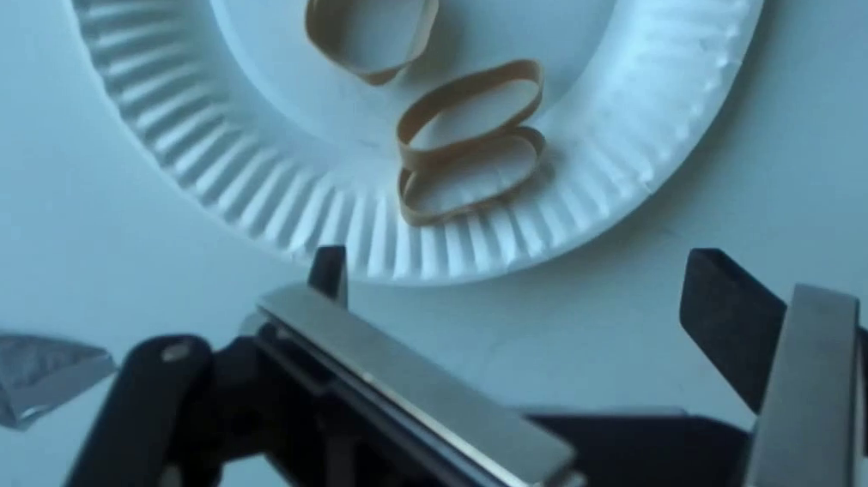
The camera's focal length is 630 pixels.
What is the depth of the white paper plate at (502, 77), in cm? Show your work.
Actual size ≈ 21.2 cm
Endpoints: (102, 77), (733, 77)
Size in pixels = 733 - 102 = 631 px
Distance = focal length × actual size / size in pixels = 630 × 21.2 / 631 = 21.2 cm
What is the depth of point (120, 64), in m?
0.208
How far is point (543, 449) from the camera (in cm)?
7.5
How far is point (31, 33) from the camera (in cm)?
21.1
